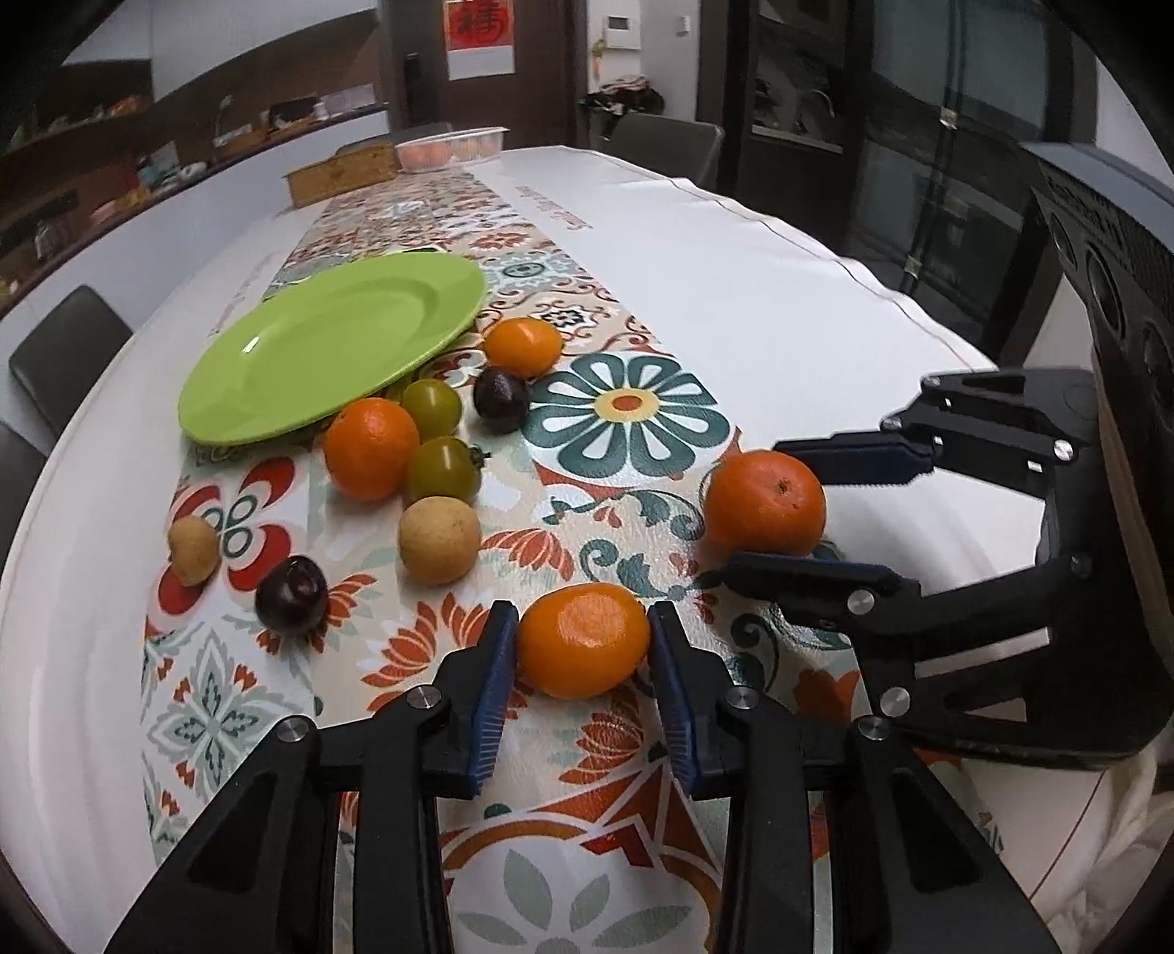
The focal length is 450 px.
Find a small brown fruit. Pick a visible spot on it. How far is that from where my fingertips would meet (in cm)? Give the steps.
Where the fingertips would meet: pixel (581, 616), depth ≈ 13.1 cm
Small brown fruit: pixel (438, 528), depth ≈ 13.2 cm
Ahead = object depth − fingertip depth = 13.2 − 13.1 = 0.1 cm
Right of the fingertips ≈ -4.3 cm
Down from the fingertips ≈ -2.6 cm
Total distance = √(ahead² + right² + down²) = √(0.1² + (-4.3)² + (-2.6)²) = 5.0 cm
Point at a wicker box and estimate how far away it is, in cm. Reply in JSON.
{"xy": [332, 177], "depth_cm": 68.9}
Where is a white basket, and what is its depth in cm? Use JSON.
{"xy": [430, 153], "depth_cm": 72.7}
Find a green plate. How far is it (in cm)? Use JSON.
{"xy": [332, 339], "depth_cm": 24.6}
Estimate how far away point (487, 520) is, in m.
0.161
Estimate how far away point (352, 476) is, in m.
0.147
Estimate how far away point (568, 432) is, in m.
0.190
